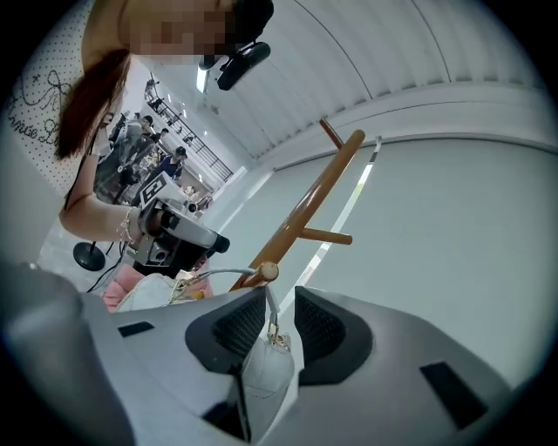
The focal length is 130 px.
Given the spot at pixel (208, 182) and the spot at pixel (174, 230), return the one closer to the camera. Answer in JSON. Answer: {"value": "spot at pixel (174, 230)"}
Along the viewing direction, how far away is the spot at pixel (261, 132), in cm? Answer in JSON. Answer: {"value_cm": 205}
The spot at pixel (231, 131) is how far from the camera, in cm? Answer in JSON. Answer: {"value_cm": 247}
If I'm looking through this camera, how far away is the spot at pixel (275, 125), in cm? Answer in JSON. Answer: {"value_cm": 176}
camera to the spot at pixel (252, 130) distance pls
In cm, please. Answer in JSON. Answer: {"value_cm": 210}
